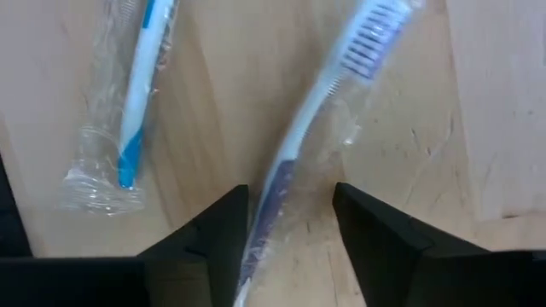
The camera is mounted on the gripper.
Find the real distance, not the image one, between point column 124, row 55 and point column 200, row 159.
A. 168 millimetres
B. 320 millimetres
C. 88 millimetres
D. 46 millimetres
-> D.
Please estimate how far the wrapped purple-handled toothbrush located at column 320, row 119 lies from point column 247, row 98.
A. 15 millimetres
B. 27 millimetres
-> B.
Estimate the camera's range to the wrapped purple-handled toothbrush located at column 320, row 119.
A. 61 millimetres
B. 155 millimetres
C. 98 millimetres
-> C.
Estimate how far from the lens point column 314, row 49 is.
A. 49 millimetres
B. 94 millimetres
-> B.
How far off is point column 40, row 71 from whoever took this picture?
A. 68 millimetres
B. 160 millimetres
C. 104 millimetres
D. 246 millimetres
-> C.
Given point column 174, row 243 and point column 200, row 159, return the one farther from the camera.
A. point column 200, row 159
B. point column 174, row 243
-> A.
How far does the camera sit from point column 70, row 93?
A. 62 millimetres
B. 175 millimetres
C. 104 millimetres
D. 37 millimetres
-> C.
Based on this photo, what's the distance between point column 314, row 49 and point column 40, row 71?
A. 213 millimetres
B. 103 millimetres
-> B.
